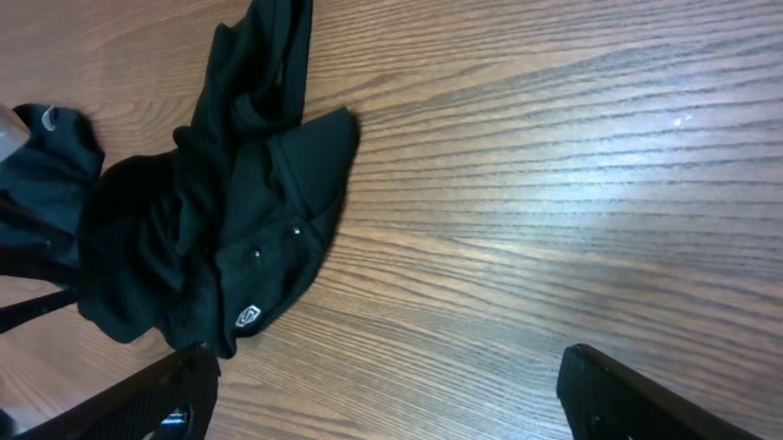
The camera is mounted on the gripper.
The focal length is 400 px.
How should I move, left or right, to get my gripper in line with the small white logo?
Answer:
Left.
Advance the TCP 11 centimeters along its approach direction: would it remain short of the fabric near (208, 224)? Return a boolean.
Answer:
True
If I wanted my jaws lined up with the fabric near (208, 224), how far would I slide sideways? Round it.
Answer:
16 centimeters to the left.
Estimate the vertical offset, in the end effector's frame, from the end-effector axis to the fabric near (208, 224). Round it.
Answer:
8 centimeters down.
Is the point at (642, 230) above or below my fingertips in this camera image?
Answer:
Above.
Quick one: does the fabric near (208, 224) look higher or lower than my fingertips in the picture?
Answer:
Higher.
